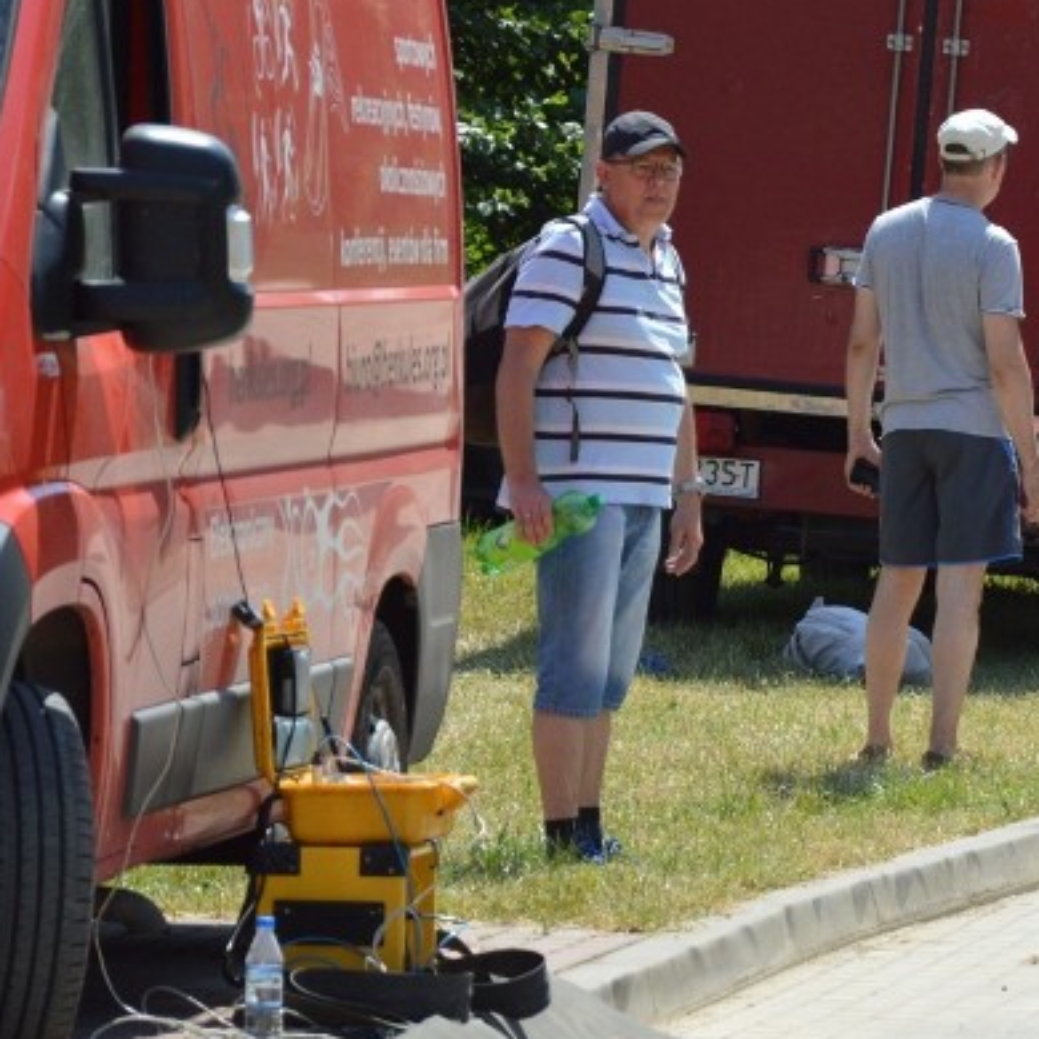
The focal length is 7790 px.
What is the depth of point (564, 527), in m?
19.016
